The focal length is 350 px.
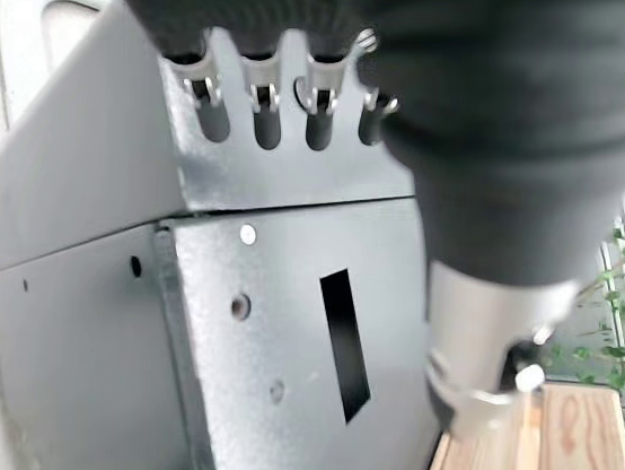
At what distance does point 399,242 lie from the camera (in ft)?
1.104

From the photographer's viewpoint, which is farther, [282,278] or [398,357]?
[398,357]

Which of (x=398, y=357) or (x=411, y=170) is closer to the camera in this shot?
(x=411, y=170)

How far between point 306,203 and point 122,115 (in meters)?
0.109

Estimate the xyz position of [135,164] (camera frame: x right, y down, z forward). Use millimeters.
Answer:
(-87, -35, 177)

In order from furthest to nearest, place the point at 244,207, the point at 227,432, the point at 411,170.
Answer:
the point at 244,207 → the point at 227,432 → the point at 411,170

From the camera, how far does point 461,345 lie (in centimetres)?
7.6

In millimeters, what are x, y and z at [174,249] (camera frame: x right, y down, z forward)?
(-60, 6, 154)

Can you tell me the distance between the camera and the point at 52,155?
24.8 centimetres

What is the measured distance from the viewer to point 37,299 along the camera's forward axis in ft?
0.925

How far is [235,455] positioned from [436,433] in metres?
0.246

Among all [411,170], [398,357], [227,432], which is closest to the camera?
[411,170]

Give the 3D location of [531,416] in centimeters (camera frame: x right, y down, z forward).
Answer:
(20.4, 16.8, 31.8)

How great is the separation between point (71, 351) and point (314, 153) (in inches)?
8.46

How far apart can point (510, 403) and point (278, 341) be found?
12.4 centimetres

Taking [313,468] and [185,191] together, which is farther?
[313,468]

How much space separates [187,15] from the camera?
0.250 feet

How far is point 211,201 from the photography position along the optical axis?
165 mm

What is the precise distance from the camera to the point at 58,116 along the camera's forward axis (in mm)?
239

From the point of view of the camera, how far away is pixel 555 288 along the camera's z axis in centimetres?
6.4

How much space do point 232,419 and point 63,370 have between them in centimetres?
17.8

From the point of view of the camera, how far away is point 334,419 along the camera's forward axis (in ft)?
0.683

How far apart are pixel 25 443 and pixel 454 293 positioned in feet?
1.923
